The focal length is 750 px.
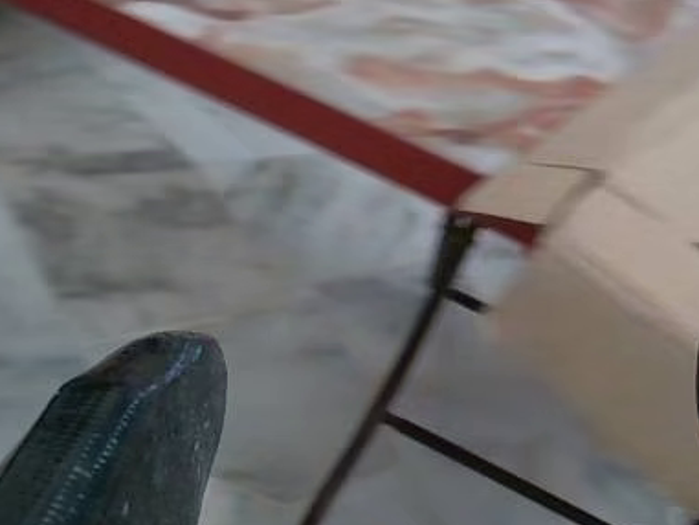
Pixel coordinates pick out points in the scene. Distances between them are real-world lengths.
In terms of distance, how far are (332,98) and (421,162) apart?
1.51 inches

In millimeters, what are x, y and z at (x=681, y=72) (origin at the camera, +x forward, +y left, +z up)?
(289, -131, 75)

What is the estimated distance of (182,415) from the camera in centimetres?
8.6

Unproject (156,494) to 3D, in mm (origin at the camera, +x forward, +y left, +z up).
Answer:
(77, 19, -24)

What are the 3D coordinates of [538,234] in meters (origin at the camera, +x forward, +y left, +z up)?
(0.199, -0.051, 0.008)

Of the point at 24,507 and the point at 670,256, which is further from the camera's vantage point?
the point at 670,256

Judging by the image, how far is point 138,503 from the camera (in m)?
0.071

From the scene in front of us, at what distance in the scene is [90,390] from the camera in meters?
0.075

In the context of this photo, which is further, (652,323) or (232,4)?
(232,4)

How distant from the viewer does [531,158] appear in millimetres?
245

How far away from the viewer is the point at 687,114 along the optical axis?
0.258m

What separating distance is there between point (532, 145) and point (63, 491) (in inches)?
8.76

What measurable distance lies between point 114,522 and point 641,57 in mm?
319

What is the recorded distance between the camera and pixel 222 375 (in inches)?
4.22

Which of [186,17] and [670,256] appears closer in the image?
[670,256]

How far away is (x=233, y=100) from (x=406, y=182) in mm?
67

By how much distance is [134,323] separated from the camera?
107.4 cm

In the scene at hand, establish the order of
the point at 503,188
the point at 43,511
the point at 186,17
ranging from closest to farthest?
the point at 43,511 < the point at 503,188 < the point at 186,17

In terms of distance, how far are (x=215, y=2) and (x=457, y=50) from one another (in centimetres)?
9.4

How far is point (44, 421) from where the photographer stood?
7.1 centimetres

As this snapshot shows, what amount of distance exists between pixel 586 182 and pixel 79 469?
0.182 m

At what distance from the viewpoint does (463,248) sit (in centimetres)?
75.2

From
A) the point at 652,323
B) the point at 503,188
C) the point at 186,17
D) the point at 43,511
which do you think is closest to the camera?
the point at 43,511
